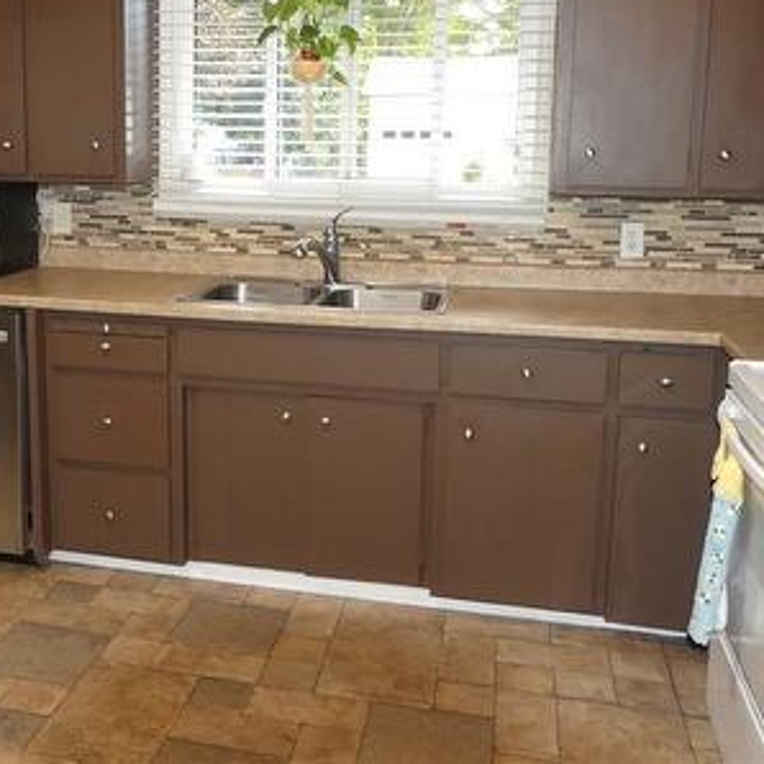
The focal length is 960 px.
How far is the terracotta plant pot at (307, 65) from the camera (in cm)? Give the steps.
Opposite edges: (291, 67), (328, 67)
Actual span ≈ 12.1 cm
Span in pixels = 328 - 291 = 37 px
Depth = focal length * actual span / span in pixels = 960 * 12.1 / 37 = 313.9 cm
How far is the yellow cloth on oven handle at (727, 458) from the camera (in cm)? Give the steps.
Opposite edges: (728, 419), (728, 503)
Actual span ≈ 17.7 cm
Span in pixels = 503 - 419 = 84 px
Depth = focal length * actual span / span in pixels = 960 * 17.7 / 84 = 202.3 cm
